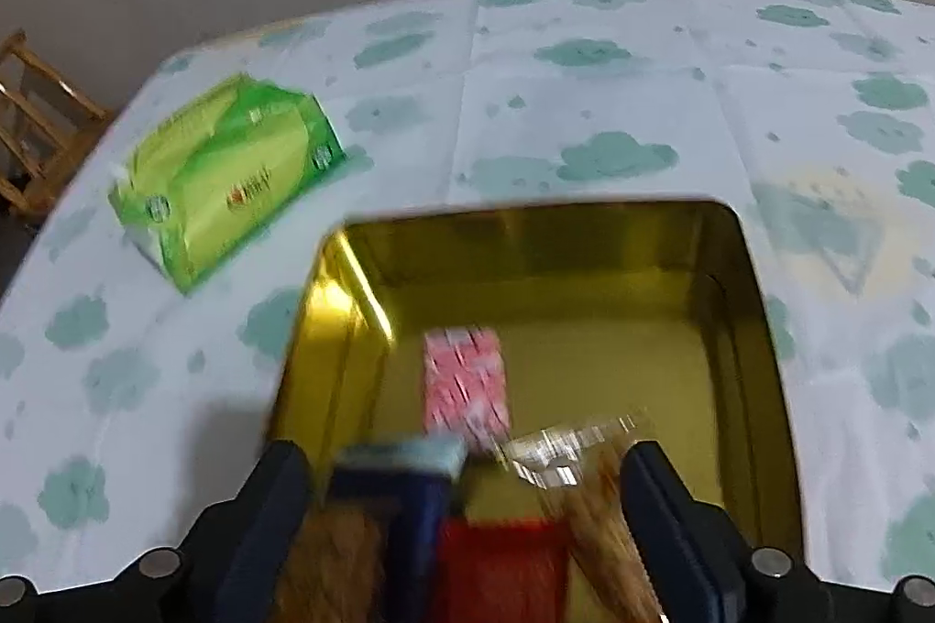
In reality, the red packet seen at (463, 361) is 31 millimeters wide.
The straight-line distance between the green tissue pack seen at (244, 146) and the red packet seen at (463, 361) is 189 millimeters.
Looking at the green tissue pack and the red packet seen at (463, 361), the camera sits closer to the red packet.
